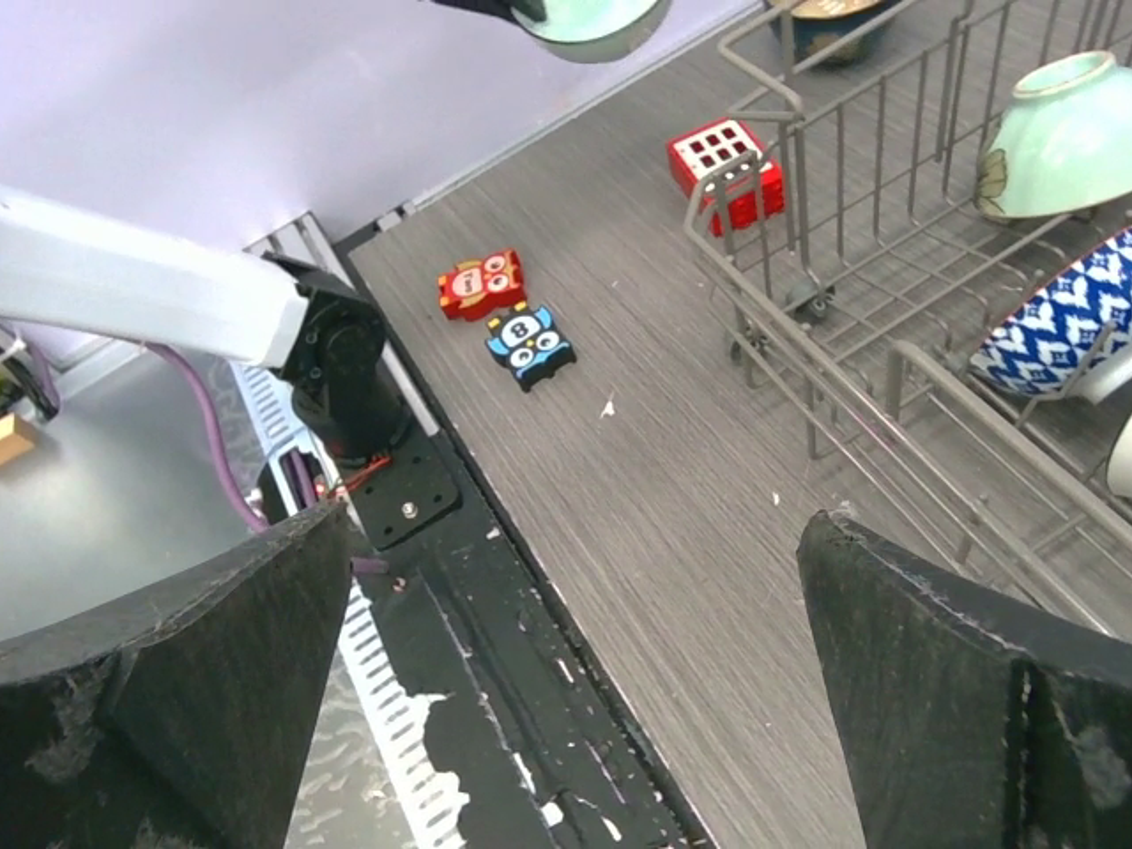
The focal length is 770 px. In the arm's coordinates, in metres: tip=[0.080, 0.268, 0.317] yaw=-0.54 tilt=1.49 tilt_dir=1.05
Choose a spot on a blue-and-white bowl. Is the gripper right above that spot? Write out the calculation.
Blue-and-white bowl: at (1125, 287)
Going straight down, the gripper lands at: (732, 801)
Offset right in the image ≈ 0.220 m
Offset up in the image ≈ 0.193 m
Image right, in the arm's axes = (cos(yaw), sin(yaw)) = (cos(-0.54), sin(-0.54)) = (0.858, -0.514)
Image up, in the arm's axes = (-sin(yaw), cos(yaw)) = (0.514, 0.858)
Move = offset right * image right + offset up * image up = 0.220 * (0.858, -0.514) + 0.193 * (0.514, 0.858) = (0.288, 0.053) m
New position = tip + move = (0.080, 0.268) + (0.288, 0.053) = (0.368, 0.321) m
Length of the move = sqrt(0.288^2 + 0.053^2) = 0.293 m
Lined up (within 0.02 m)? 0.293 >= 0.02, so no
